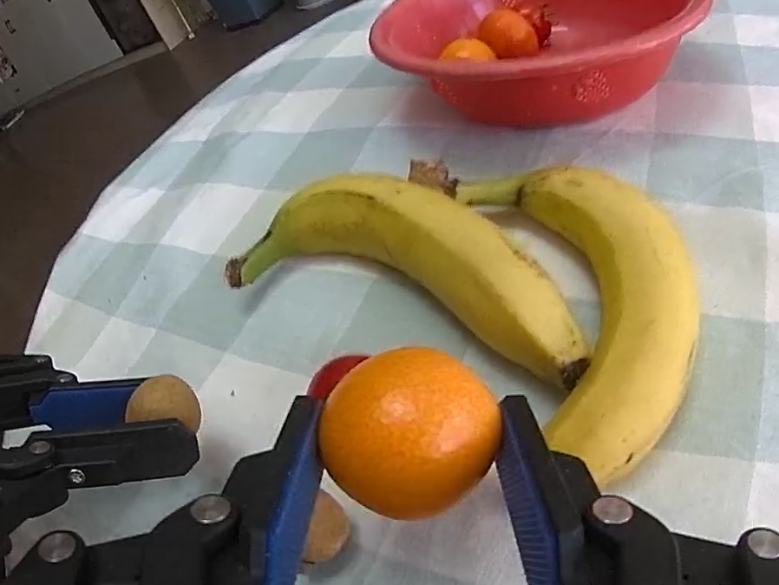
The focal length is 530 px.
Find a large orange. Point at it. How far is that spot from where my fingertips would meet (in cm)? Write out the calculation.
Where the fingertips would meet: pixel (412, 422), depth ≈ 12.9 cm
Large orange: pixel (413, 426), depth ≈ 9.9 cm
Ahead = object depth - fingertip depth = 9.9 - 12.9 = -3.0 cm
Right of the fingertips ≈ 0.0 cm
Down from the fingertips ≈ -0.8 cm
Distance = sqrt(ahead^2 + right^2 + down^2) = sqrt((-3.0)^2 + 0.0^2 + (-0.8)^2) = 3.1 cm
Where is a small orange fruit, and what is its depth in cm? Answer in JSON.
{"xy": [509, 35], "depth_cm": 28.7}
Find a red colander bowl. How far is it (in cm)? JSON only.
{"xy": [625, 3], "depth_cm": 29.1}
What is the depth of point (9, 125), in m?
3.805
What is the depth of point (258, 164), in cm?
33.1
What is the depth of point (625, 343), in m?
0.142
